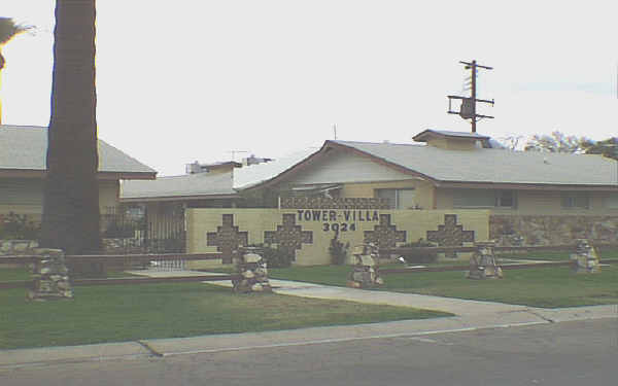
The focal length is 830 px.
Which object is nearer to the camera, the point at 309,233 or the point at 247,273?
the point at 247,273

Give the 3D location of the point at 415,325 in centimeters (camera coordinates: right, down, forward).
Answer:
(159, 198, 1231)

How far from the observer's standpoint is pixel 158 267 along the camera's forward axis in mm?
24266

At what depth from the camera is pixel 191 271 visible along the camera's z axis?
22.5m

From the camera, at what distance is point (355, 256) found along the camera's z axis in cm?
1808

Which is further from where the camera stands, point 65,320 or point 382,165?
point 382,165

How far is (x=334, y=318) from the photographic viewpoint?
41.7ft

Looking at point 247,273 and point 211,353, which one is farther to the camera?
point 247,273

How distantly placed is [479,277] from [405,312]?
6983mm

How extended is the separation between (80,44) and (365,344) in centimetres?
1057

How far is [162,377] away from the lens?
852 cm

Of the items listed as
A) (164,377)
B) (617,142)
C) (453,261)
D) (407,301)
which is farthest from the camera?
(617,142)

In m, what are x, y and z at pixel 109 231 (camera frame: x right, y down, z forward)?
(-6.08, 1.16, 25.16)

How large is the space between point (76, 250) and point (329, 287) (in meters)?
5.51

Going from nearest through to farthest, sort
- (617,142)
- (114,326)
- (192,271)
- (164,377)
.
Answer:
(164,377) → (114,326) → (192,271) → (617,142)

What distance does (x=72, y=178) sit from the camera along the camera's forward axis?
58.1 feet

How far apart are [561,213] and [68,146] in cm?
2182

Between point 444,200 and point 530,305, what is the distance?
15199 mm

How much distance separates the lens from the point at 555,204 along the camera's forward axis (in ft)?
108

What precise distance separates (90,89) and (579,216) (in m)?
22.4

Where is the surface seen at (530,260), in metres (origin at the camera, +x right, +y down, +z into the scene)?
(7.44, 2.28, 27.67)

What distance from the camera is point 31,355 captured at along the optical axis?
9641 mm

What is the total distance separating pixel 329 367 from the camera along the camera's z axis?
29.7 feet
